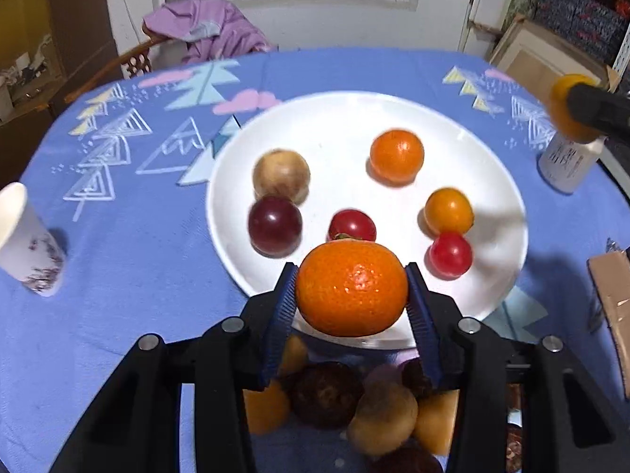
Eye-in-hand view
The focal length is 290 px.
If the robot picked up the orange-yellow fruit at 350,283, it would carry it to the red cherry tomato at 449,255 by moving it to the right in the frame.
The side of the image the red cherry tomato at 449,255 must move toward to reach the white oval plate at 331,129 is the left.
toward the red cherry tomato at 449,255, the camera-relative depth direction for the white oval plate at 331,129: closer
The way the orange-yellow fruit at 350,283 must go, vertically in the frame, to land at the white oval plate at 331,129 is up.
